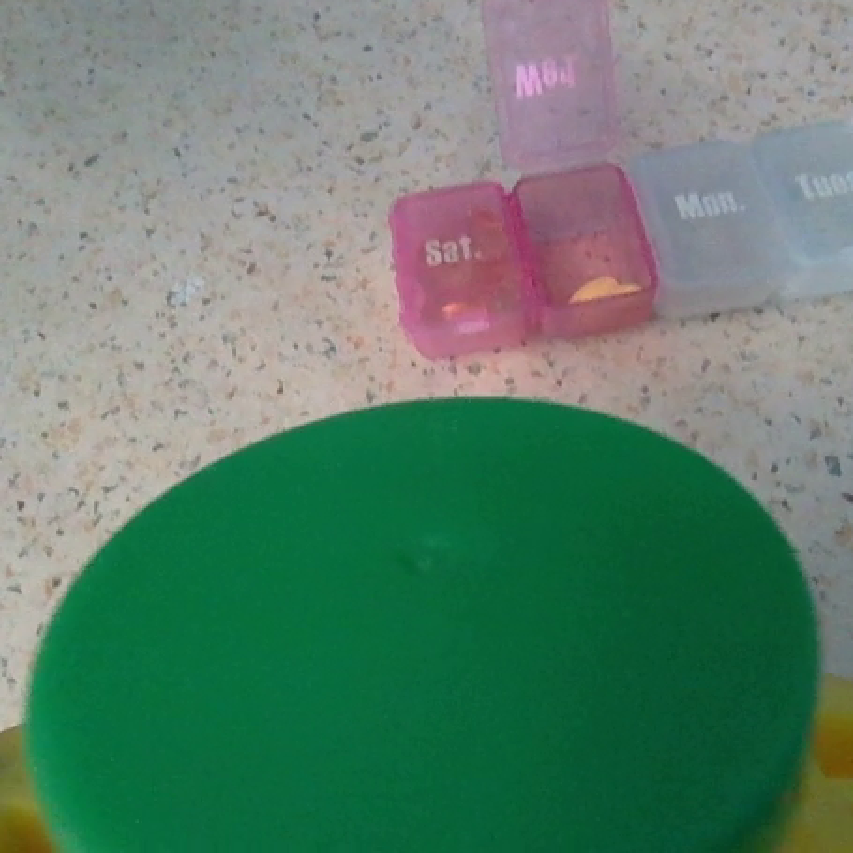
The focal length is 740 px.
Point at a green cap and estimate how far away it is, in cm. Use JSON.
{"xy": [437, 627], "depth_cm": 5.8}
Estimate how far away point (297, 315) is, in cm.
19.0
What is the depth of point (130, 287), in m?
0.199
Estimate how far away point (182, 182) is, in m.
0.214
